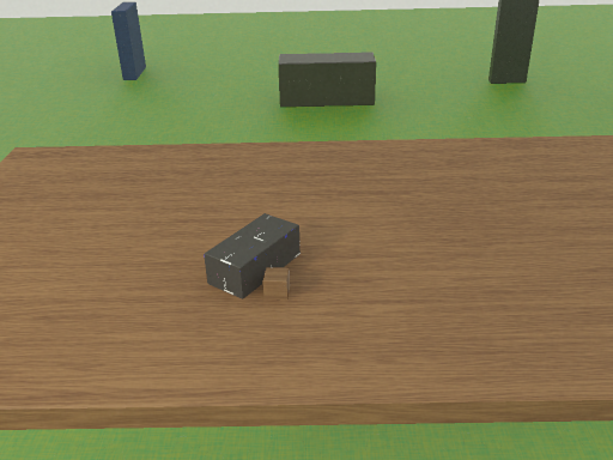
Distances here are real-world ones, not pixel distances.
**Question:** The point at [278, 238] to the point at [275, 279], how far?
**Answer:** 6 cm

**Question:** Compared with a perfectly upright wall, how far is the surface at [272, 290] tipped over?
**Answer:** 0°

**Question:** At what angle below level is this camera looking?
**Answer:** 31°

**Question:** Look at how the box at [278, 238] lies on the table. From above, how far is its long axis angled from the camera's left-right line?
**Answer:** 55°

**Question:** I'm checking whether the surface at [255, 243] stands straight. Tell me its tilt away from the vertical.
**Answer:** 90°

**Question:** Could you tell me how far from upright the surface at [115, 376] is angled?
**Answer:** 90°

